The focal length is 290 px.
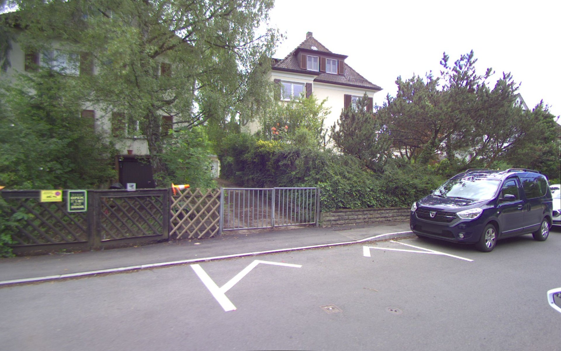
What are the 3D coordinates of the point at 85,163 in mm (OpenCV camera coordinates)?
(-6405, -459, 9355)

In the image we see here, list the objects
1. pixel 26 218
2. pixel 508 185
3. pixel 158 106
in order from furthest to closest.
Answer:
pixel 158 106 → pixel 508 185 → pixel 26 218

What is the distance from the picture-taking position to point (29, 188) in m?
5.85

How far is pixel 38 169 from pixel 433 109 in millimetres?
11406

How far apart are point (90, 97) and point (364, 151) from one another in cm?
806

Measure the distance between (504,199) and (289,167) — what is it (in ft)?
20.3

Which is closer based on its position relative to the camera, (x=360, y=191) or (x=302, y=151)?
(x=360, y=191)

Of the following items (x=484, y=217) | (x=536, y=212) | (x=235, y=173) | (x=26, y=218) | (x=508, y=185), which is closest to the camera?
(x=26, y=218)

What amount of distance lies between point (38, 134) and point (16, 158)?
5.22ft

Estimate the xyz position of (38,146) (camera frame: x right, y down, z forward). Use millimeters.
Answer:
(-5225, -639, 6153)

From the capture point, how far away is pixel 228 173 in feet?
73.2

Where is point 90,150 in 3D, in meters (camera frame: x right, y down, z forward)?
(-8.09, -1.10, 12.11)

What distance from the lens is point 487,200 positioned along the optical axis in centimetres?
640

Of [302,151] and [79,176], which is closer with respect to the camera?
[302,151]

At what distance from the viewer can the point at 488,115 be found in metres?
12.0

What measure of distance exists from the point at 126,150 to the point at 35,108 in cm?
686

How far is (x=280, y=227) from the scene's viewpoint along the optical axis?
7.82m

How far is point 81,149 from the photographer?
1134 cm

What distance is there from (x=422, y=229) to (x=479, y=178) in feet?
7.04

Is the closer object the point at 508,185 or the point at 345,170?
the point at 508,185

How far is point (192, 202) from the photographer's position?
694 centimetres

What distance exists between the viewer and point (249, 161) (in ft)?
53.1

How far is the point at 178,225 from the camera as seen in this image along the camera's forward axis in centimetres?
648
